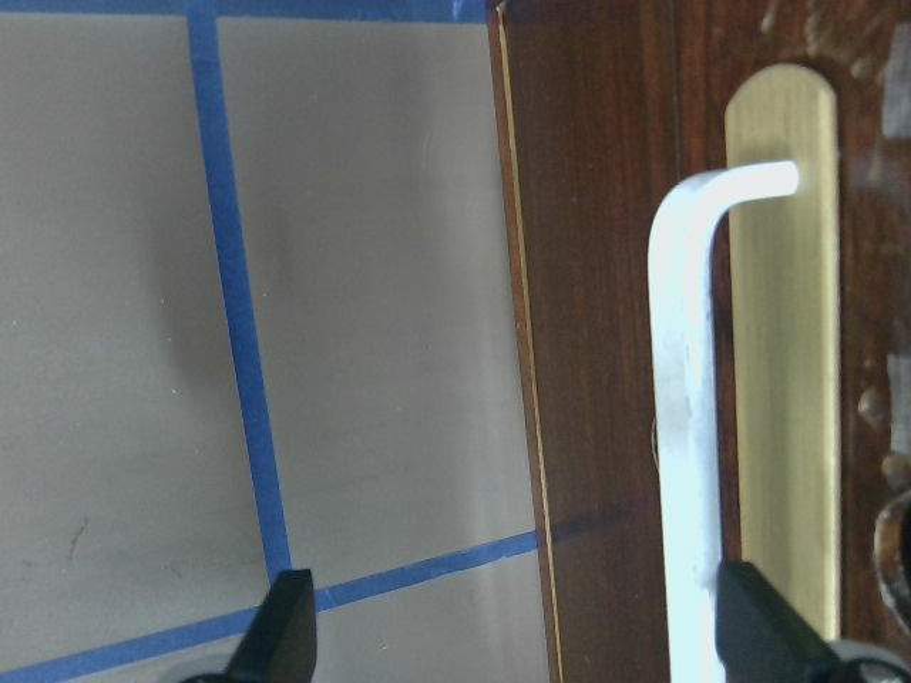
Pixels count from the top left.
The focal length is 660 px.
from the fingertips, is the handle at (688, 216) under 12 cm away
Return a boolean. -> true
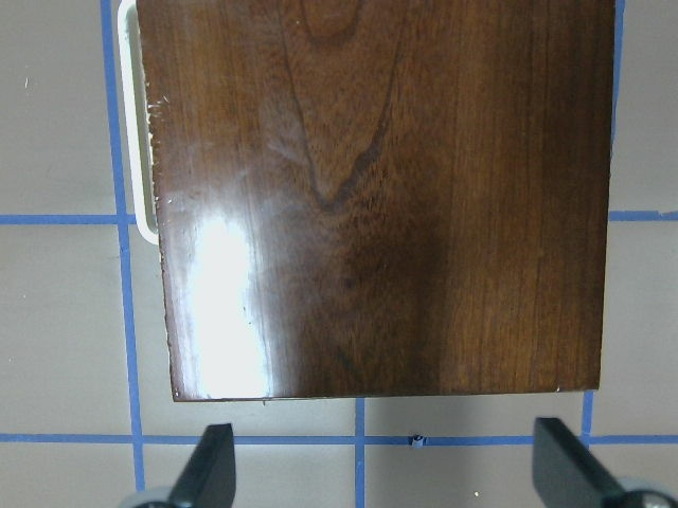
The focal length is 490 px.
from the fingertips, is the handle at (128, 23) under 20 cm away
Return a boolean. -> false
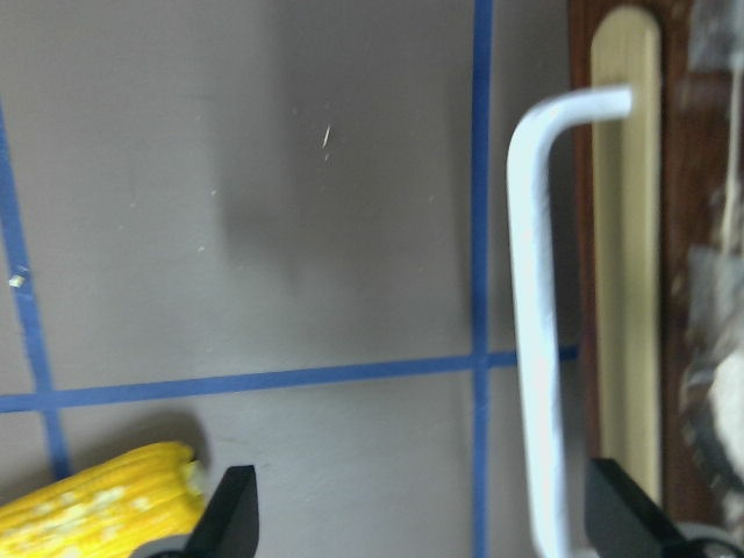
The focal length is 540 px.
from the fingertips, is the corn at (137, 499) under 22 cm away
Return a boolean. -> true
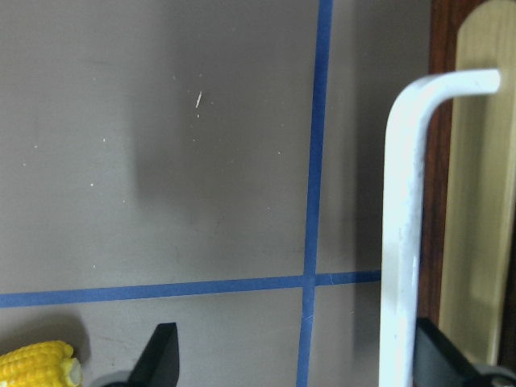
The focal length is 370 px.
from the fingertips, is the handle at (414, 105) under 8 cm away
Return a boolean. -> false
